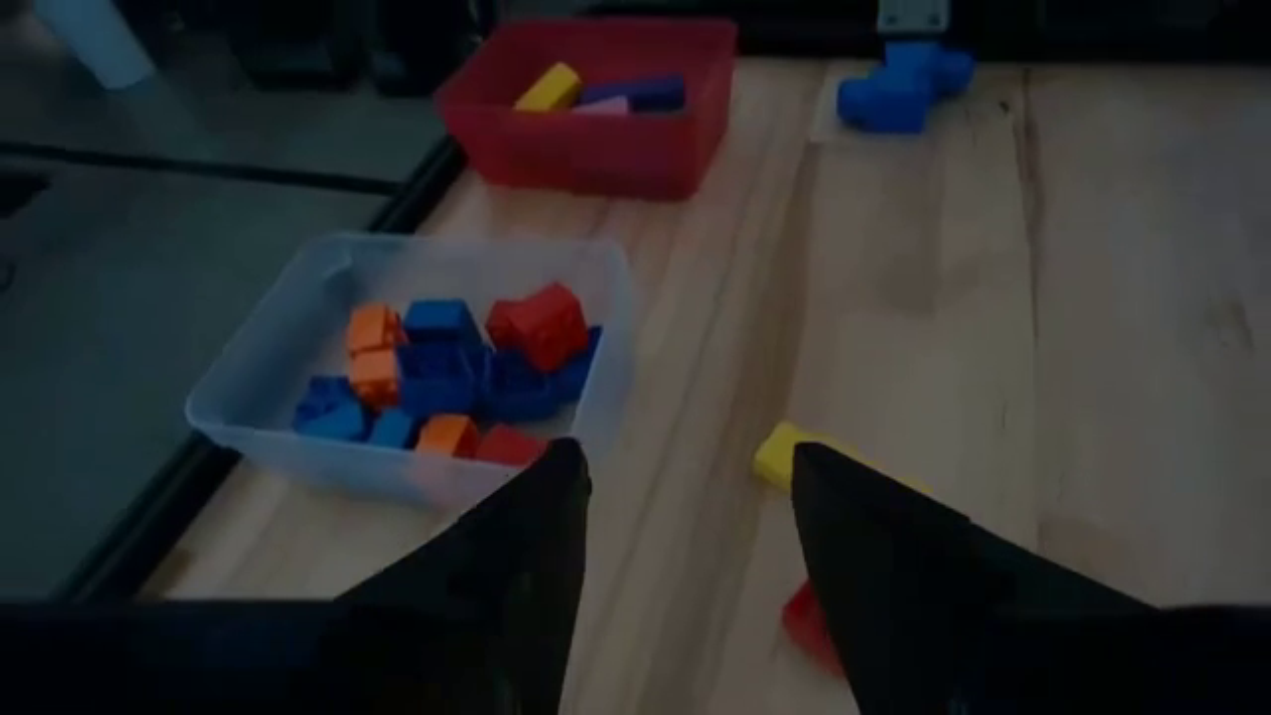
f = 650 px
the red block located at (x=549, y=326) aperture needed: 0.034 m.
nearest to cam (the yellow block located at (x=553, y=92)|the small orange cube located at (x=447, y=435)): The small orange cube.
